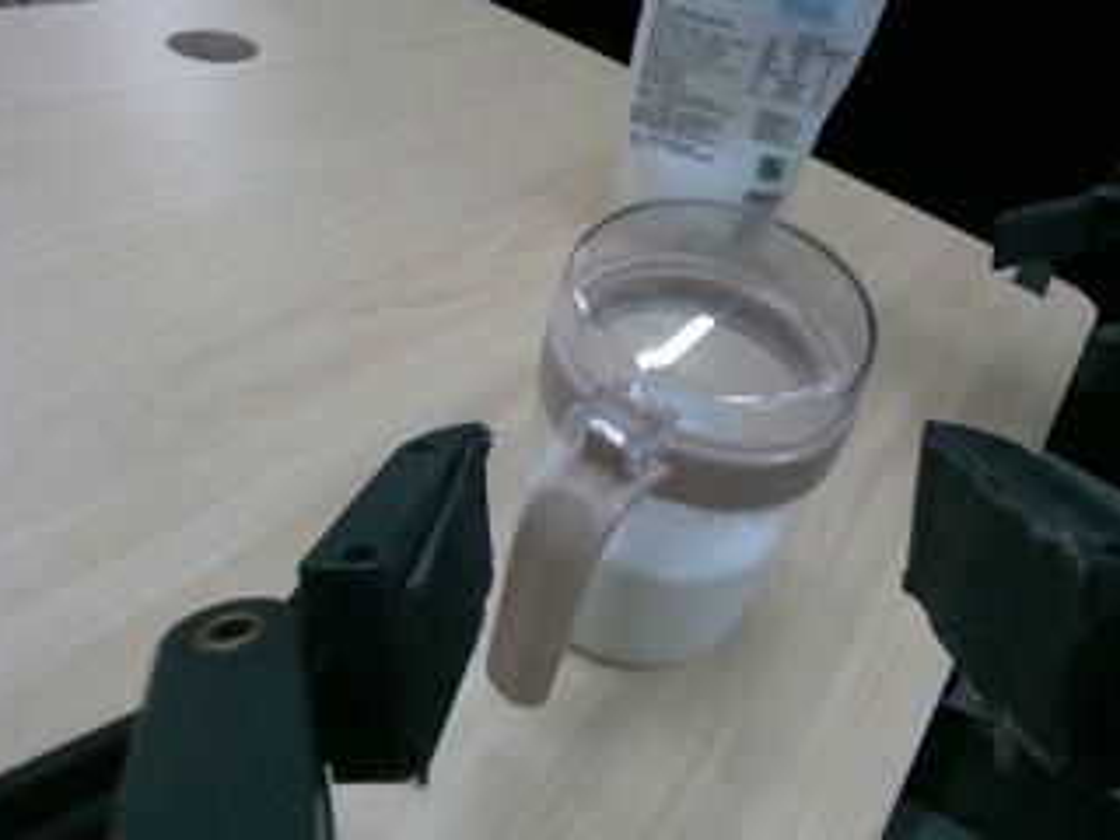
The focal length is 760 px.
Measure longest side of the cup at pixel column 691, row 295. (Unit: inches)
5.3 inches.
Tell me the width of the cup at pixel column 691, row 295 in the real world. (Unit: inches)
2.5 inches.
